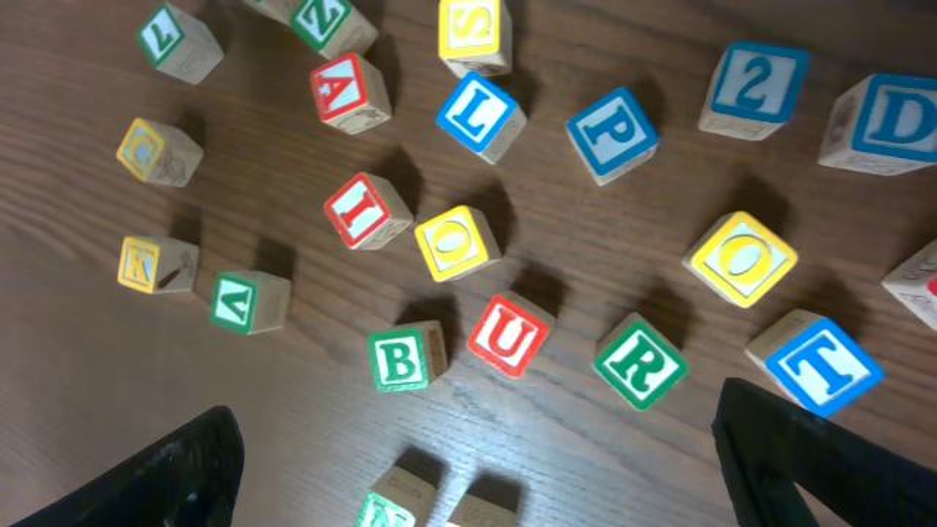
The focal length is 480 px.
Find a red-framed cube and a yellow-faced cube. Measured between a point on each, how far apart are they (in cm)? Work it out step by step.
Red-framed cube: at (516, 324), depth ~ 22.0 cm
Yellow-faced cube: at (740, 258), depth ~ 19.3 cm
Gap across the image ~ 9.4 cm
Depth gap = 22.0 - 19.3 = 2.7 cm
Distance = sqrt(gap across the image**2 + depth gap**2) = sqrt(9.4**2 + 2.7**2) = 9.8 cm
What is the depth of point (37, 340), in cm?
36.2
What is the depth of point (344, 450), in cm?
28.3
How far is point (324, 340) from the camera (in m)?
0.286
